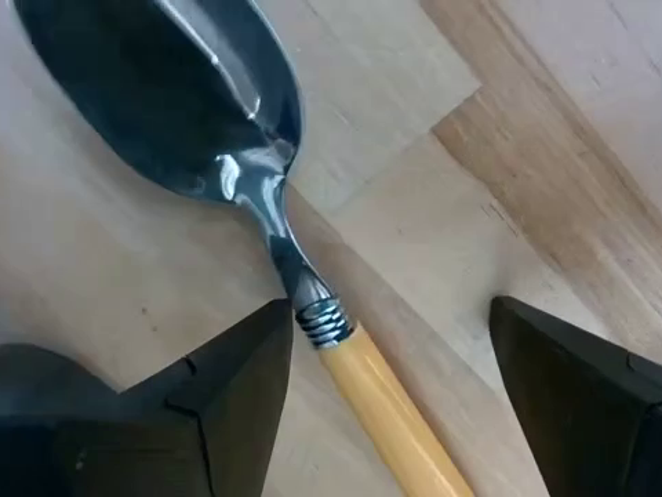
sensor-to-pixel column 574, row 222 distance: 0.091m
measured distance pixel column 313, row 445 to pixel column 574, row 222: 0.093m
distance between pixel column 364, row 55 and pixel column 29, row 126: 0.074m
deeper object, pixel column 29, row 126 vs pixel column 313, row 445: Pixel column 313, row 445
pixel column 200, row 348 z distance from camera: 0.080m
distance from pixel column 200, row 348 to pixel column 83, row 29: 0.061m
